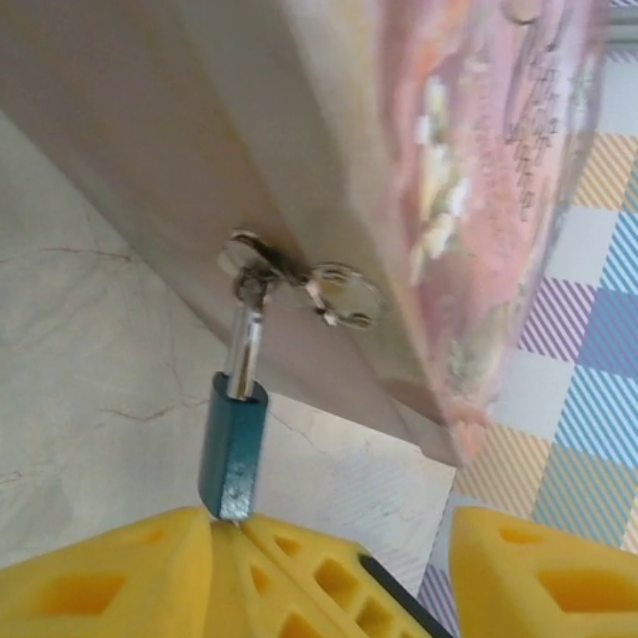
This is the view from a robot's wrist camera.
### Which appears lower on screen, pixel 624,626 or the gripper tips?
Pixel 624,626 is lower in the photo.

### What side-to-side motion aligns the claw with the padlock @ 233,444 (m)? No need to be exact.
It's 0.02 meters to the left.

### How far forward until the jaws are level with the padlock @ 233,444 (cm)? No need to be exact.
Approx. 2 centimeters.

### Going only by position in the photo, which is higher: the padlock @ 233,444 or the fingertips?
The padlock @ 233,444 is higher in the photo.

